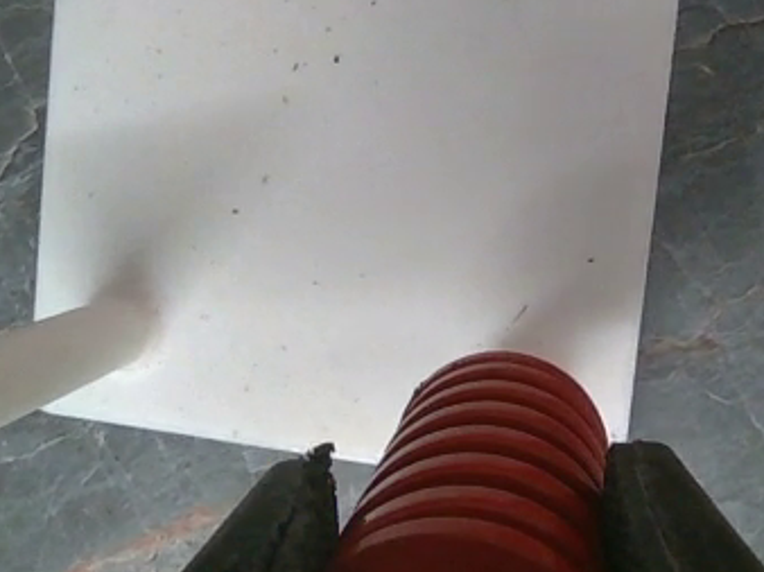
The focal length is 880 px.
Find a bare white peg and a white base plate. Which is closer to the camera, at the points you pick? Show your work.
Bare white peg: at (7, 380), depth ≈ 13.1 cm
White base plate: at (369, 41), depth ≈ 17.3 cm
Compare the depths: 13.1 < 17.3
Closer to the camera: bare white peg
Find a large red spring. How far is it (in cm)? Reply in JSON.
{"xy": [482, 541], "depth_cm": 7.7}
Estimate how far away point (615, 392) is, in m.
0.173
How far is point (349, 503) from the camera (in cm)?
18.3
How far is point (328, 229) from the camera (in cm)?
17.6
